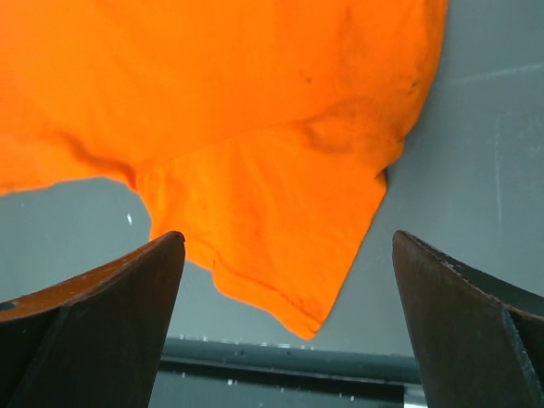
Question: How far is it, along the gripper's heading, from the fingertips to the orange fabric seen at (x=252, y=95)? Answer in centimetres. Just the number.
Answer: 12.2

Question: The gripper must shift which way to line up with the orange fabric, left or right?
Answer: left

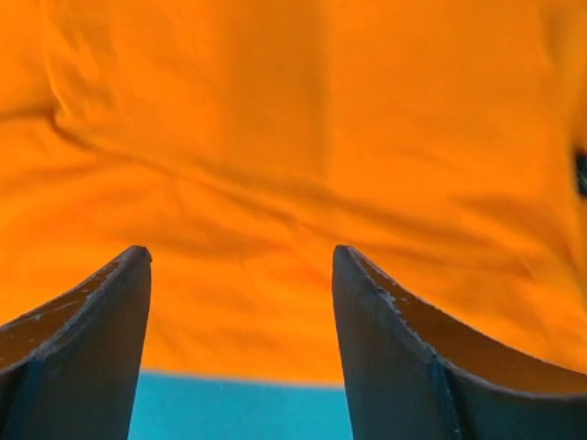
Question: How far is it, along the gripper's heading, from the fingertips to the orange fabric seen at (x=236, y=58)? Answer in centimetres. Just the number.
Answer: 8.6

